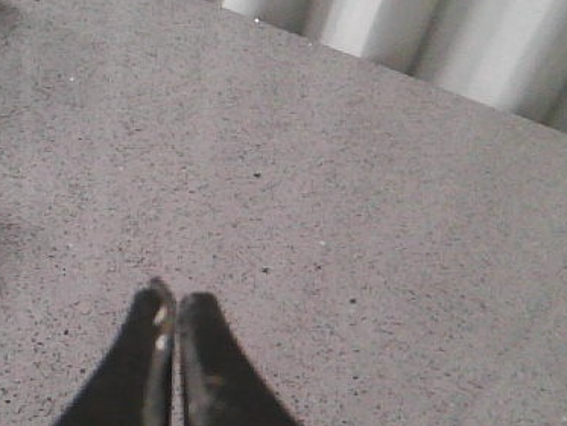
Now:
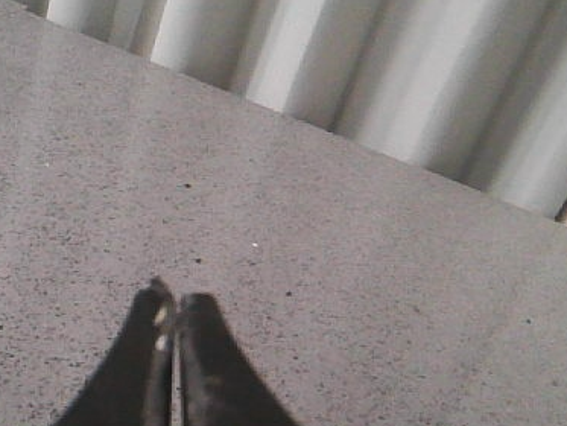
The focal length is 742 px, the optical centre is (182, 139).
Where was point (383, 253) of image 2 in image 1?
[454, 236]
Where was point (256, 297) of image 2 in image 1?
[320, 308]
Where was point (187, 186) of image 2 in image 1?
[257, 176]
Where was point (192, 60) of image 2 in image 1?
[265, 1]
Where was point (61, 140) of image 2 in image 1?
[134, 134]
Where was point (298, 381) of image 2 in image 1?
[356, 404]
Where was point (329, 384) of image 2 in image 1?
[385, 405]
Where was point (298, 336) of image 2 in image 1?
[359, 352]
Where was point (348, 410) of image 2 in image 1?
out of view
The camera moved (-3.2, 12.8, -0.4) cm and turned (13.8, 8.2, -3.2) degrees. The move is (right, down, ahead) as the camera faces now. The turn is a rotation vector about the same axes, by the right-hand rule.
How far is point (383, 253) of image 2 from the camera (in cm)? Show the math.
Same point in image 1: (454, 236)
Lens distortion: small
Corrected for the turn = (454, 236) rotated by (-13.8, -8.2, 3.2) degrees = (341, 432)
Disparity in y = 432 - 253 = 179 px
Pixels from centre = 432 - 139 = 293 px
Depth = (focal length * move down - pixels from centre * move ahead) / disparity = (742 * 12.8 - 293 * (-0.4)) / 179 = (9497.6 - (-117.2)) / 179 = 9614.8 / 179 = 53.7 cm
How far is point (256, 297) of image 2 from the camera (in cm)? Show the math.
Same point in image 1: (320, 308)
Lens distortion: small
Corrected for the turn = (320, 308) rotated by (-13.8, -8.2, 3.2) degrees = (204, 512)
Disparity in y = 512 - 297 = 215 px
Pixels from centre = 512 - 139 = 373 px
Depth = (focal length * move down - pixels from centre * move ahead) / disparity = (742 * 12.8 - 373 * (-0.4)) / 215 = (9497.6 - (-149.2)) / 215 = 9646.8 / 215 = 44.9 cm
